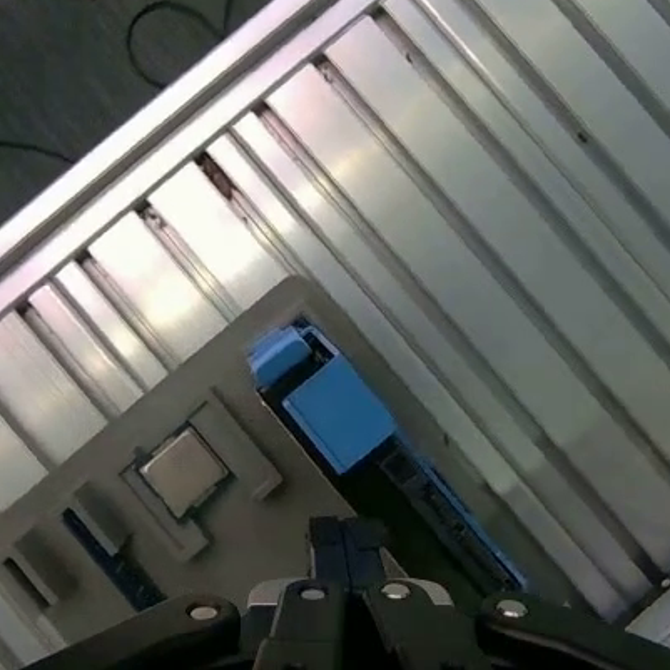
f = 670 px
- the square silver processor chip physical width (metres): 0.03
